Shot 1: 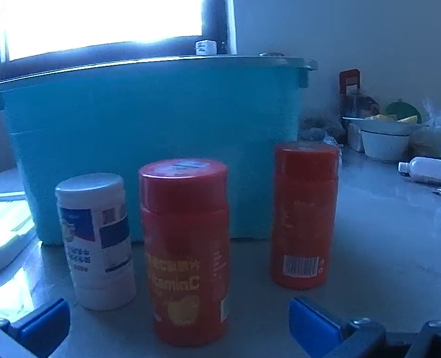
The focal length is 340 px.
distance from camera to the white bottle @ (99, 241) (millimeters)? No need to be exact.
Roughly 211 mm.
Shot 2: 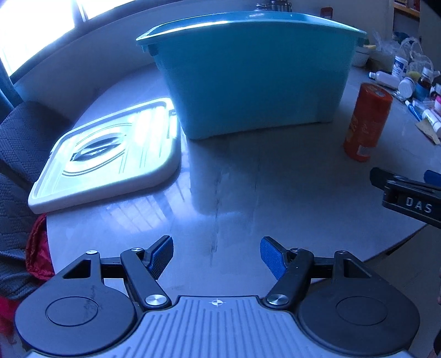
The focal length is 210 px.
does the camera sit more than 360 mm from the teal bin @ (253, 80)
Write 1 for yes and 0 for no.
0
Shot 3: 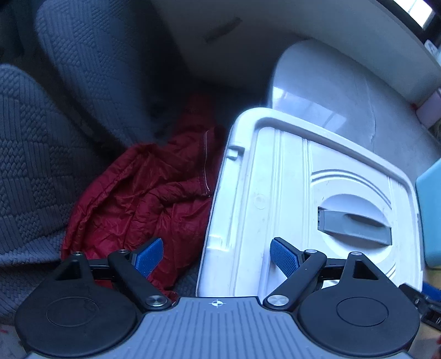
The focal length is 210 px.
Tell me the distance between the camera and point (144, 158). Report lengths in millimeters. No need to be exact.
Roughly 419 mm.
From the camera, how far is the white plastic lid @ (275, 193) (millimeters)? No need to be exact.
Roughly 163 mm.
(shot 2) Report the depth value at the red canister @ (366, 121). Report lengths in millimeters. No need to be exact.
Roughly 197 mm.
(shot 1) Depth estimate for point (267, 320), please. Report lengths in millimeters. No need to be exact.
Roughly 217 mm.
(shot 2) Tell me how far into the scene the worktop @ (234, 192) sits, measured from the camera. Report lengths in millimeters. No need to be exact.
Roughly 241 mm.
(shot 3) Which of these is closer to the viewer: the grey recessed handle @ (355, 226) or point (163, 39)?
The grey recessed handle @ (355, 226).
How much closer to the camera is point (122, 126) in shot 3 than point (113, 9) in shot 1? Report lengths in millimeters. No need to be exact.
574 mm.
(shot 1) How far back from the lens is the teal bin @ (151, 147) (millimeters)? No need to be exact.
Roughly 297 mm.
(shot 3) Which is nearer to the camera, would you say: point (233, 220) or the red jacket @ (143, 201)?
Point (233, 220).
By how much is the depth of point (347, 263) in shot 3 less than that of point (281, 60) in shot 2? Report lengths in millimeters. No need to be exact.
125 mm.
